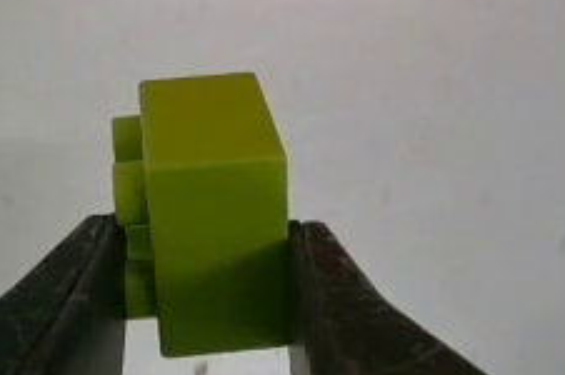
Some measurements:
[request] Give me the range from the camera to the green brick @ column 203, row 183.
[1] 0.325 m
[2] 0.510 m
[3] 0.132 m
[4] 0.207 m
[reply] [3]
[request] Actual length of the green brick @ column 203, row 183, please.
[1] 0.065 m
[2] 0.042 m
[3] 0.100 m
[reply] [2]
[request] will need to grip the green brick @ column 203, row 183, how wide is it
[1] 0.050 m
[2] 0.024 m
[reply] [2]
